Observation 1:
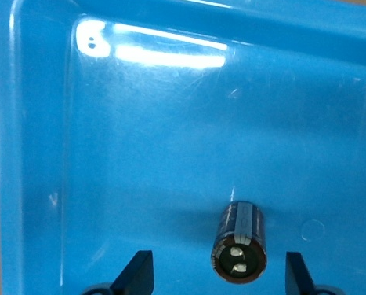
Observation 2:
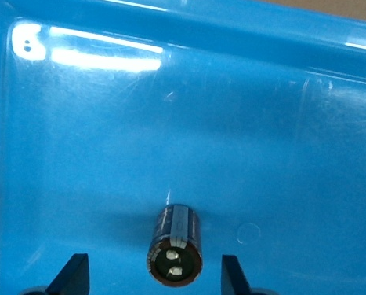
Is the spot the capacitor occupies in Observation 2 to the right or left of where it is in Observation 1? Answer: Left.
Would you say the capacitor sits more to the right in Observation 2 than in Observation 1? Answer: No.
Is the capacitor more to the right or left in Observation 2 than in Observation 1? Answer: Left.
